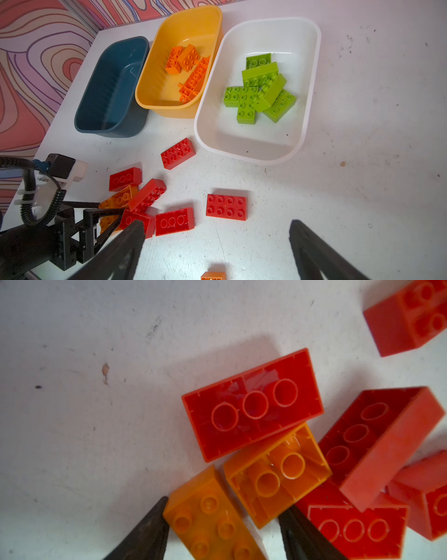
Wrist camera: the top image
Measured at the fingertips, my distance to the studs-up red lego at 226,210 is 0.16 metres.
